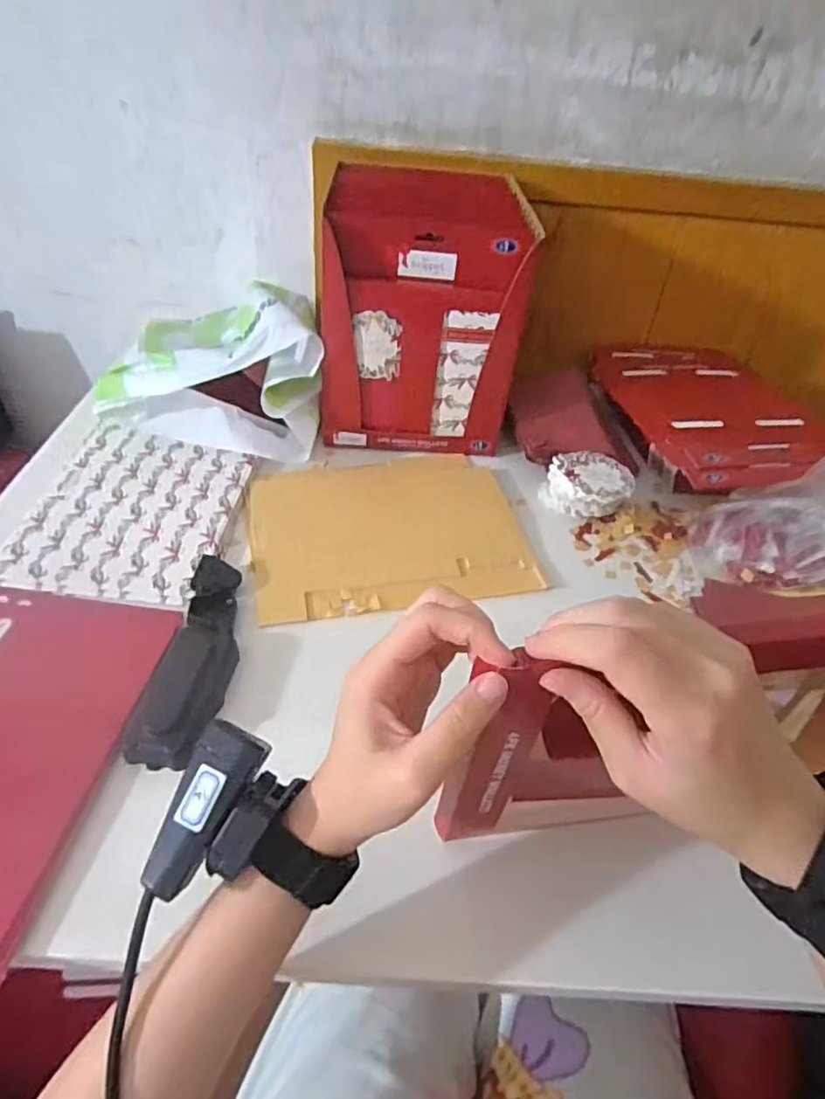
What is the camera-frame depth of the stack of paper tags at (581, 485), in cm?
64.3
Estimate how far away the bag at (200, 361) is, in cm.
71.6
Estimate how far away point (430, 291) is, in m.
0.606
